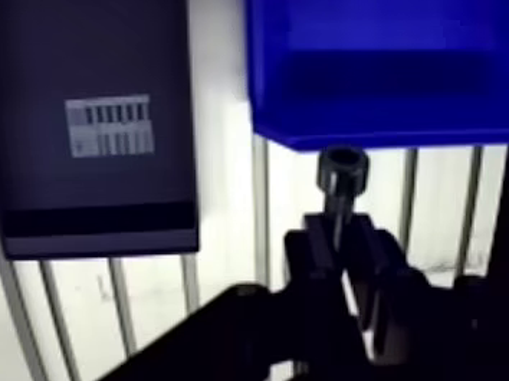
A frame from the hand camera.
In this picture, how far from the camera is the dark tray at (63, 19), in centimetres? 29 centimetres
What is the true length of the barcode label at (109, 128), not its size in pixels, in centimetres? 5 centimetres
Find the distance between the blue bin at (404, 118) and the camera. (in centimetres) 29 centimetres
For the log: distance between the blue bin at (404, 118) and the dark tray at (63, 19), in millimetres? 198 millimetres
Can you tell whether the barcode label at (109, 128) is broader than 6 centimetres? no
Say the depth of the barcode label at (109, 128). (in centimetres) 32 centimetres
